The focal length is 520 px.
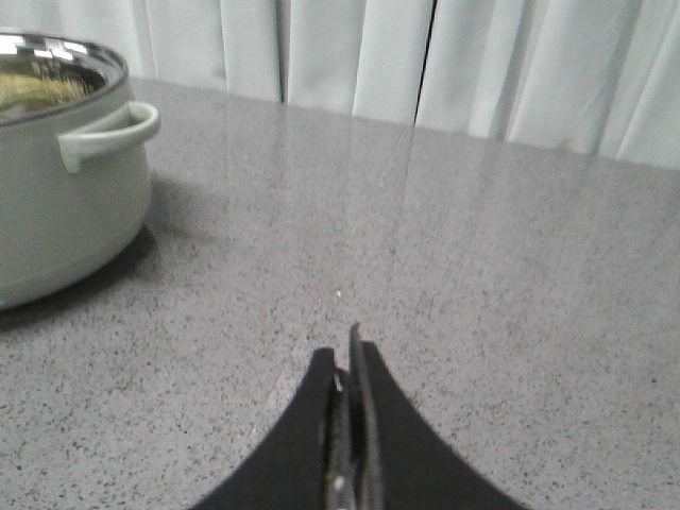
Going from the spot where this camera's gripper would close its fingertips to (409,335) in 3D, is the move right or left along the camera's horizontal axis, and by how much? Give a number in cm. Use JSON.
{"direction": "right", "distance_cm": 4.9}

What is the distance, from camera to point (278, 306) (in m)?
0.387

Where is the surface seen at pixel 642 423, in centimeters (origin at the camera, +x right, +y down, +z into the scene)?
(18.7, 11.1, 32.3)

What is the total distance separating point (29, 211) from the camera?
31.9cm

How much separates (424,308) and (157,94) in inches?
21.59

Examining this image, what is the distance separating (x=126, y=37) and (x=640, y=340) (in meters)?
0.775

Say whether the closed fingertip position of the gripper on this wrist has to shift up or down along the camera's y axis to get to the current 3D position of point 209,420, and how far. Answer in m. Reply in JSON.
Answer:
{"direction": "down", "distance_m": 0.069}

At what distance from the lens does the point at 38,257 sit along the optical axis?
0.335 meters

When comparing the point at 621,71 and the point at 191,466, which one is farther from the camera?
the point at 621,71

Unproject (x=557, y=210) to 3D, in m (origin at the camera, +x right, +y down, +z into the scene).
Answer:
(0.233, -0.034, 0.555)

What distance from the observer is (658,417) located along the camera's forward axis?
328mm

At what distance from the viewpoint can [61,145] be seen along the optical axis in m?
0.315

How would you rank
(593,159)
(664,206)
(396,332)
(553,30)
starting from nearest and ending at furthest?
(396,332)
(664,206)
(553,30)
(593,159)

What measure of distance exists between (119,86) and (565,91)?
54.0cm

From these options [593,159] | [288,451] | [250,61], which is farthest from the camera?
[250,61]

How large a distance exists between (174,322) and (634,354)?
0.326m

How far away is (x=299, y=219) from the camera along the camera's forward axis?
1.629 feet

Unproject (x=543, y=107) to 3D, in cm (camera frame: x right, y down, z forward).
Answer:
(26.7, -17.4, 68.1)

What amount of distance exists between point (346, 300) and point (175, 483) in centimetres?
17.8

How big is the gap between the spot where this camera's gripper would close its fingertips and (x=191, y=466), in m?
0.196

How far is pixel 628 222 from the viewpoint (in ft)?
1.788

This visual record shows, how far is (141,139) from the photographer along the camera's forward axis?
332 mm

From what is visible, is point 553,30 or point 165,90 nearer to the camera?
point 553,30

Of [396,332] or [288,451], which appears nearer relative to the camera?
[288,451]

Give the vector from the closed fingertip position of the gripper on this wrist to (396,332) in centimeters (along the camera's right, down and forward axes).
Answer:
(4.0, 3.2, 25.8)

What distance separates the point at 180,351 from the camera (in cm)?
34.2

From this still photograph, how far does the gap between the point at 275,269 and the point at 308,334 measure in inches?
3.16
